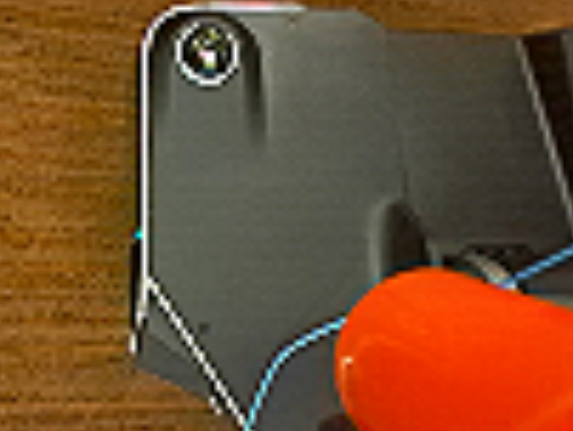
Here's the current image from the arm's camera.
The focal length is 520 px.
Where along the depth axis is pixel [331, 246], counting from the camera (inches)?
Pixel [331, 246] sits about 16.9 inches away.
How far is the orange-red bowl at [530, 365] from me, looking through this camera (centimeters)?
Maybe 10.9 centimeters.
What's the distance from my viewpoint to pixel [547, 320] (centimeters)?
Around 12.8 centimeters.
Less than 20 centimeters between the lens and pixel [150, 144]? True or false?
false
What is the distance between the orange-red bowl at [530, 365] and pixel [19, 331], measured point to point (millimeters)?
Estimated: 621 millimeters.
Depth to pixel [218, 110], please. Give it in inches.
It's roughly 17.4 inches from the lens.
